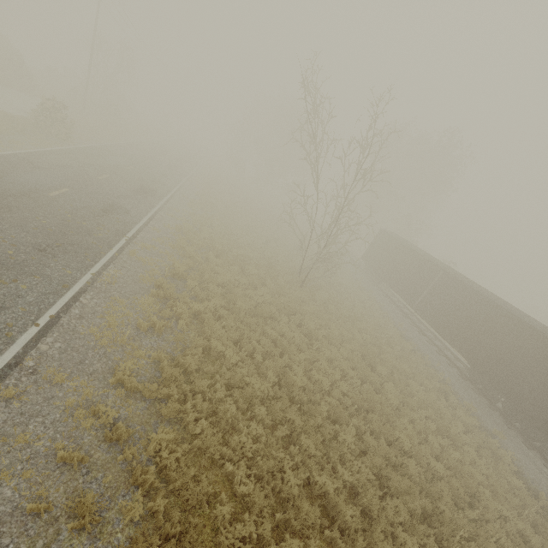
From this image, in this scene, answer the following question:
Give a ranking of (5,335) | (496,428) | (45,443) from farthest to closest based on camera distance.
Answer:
(496,428), (5,335), (45,443)

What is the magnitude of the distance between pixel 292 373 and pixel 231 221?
16857mm

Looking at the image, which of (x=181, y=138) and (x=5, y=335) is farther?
(x=181, y=138)

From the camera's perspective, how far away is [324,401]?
10.1 m

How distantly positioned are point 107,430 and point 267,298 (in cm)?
916

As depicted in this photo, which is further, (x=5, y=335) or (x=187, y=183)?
(x=187, y=183)

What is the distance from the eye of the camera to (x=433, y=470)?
31.0 feet

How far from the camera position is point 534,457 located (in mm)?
12594

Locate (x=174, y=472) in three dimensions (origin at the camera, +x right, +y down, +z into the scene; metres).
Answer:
(-2.01, 3.99, 5.52)

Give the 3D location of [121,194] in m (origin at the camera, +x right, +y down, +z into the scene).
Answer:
(-9.09, -4.71, 16.30)

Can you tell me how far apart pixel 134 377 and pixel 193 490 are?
3.06 metres

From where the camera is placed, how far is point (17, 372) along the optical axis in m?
5.84

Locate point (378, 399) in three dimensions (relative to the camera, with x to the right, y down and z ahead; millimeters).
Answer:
(4271, 5107, 11156)

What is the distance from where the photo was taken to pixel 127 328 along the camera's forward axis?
8320mm

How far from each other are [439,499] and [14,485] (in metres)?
10.5

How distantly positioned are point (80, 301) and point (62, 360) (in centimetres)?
225

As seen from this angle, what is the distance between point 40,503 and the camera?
4438 millimetres

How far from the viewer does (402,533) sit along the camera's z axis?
259 inches

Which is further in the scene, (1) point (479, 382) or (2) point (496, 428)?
(1) point (479, 382)

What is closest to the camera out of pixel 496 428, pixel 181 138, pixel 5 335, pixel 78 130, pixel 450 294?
pixel 5 335

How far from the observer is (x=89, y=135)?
83.4 feet

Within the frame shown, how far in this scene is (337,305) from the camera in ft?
59.8

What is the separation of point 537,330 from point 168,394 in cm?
1737
